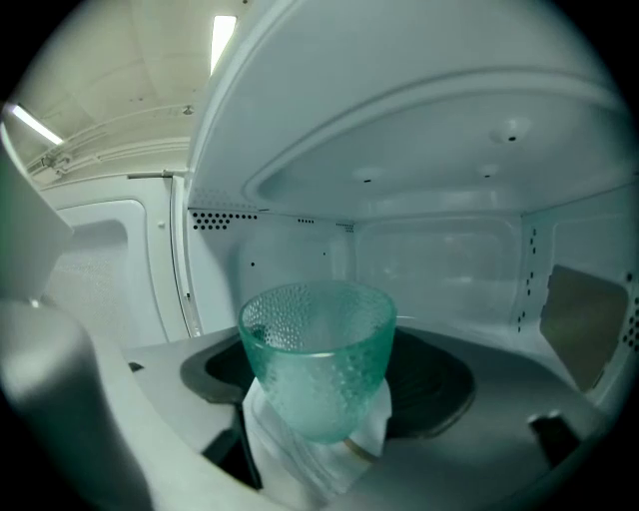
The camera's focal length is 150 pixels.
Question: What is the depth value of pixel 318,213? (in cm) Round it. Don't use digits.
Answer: eighteen centimetres

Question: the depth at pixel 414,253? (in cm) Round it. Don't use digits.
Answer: twenty-three centimetres

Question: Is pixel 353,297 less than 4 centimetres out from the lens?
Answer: no

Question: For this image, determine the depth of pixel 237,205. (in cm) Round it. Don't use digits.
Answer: eleven centimetres

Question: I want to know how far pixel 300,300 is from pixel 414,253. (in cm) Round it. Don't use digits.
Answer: twenty-two centimetres

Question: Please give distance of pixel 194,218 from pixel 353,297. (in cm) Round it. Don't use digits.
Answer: thirteen centimetres

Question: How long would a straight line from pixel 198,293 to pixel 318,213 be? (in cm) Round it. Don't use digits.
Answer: fifteen centimetres

